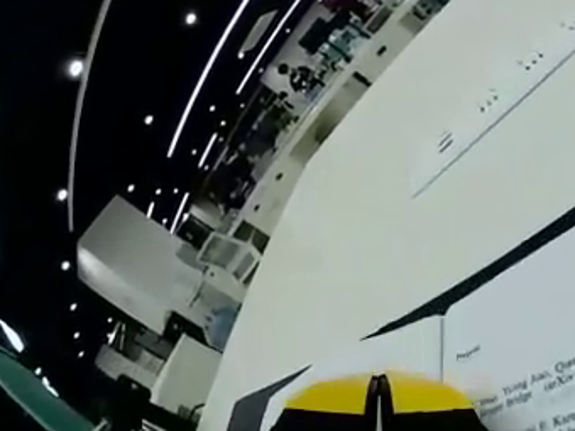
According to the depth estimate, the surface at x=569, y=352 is seven centimetres from the camera.
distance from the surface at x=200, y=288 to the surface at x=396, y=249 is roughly three hundred ninety-nine centimetres
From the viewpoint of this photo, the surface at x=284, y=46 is five hundred fifty-two centimetres away.
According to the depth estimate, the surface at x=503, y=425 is eight centimetres from the camera.
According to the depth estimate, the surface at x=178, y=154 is five hundred forty-four centimetres from the camera.
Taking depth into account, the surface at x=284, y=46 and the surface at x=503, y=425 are six hundred fifteen centimetres apart.
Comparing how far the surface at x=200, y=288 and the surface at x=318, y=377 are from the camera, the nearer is the surface at x=318, y=377.
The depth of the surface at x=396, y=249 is twenty-three centimetres.
